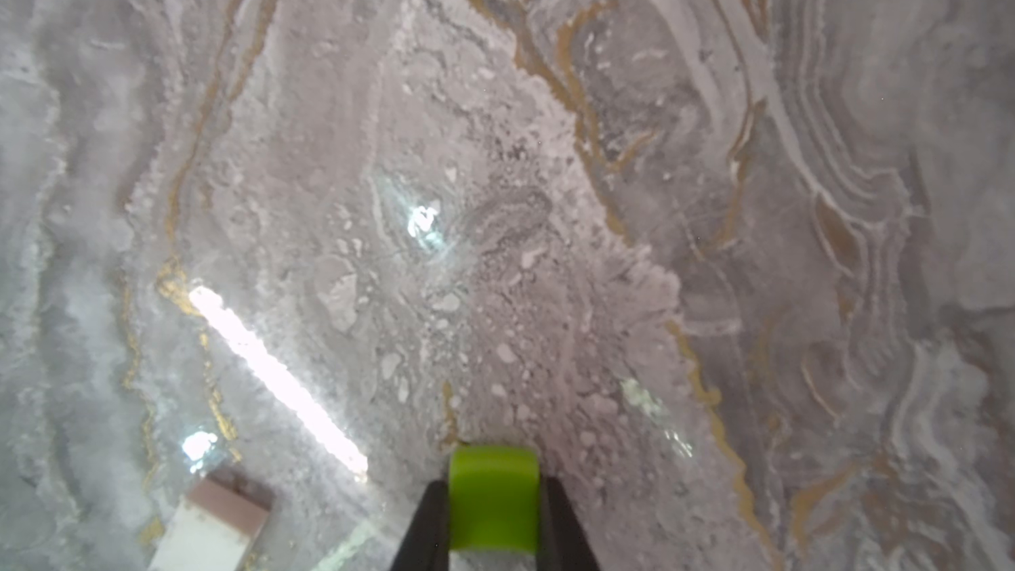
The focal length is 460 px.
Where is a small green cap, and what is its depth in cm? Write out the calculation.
Location: (494, 473)
Opposite edges: (450, 498), (538, 500)
Size in the image = sqrt((538 - 450)^2 + (500 - 498)^2) = 88 px
Physical size ≈ 1.7 cm
Distance = focal length * physical size / size in the image = 460 * 1.7 / 88 = 8.9 cm
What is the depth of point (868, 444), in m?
0.095
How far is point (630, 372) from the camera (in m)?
0.094
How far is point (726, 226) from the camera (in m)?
0.090
